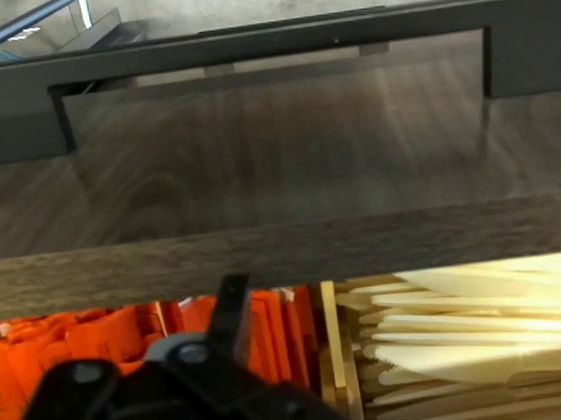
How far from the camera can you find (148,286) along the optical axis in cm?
15.8

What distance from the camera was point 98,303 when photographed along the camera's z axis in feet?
0.53

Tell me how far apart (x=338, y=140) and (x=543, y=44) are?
76 millimetres

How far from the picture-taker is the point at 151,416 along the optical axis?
0.365 ft

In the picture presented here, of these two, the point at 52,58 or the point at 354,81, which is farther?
the point at 354,81

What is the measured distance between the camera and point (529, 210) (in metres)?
0.15

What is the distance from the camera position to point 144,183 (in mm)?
187

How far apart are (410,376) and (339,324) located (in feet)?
0.14

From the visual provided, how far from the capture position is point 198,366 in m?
0.11

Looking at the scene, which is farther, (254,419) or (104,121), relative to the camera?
(104,121)

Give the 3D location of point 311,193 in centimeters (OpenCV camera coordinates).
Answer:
(0.9, -0.5, 16.5)

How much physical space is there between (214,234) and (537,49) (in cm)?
12.9

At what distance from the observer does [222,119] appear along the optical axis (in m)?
0.23

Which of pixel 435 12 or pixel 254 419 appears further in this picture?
pixel 435 12

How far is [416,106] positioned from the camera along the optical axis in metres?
0.22

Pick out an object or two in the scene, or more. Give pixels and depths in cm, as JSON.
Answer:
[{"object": "thin wooden divider", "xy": [334, 334], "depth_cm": 23.1}, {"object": "black handle", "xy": [293, 42], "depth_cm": 20.4}]

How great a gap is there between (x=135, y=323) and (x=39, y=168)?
0.08 meters

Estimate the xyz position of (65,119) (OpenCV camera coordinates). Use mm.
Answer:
(-78, -33, 219)
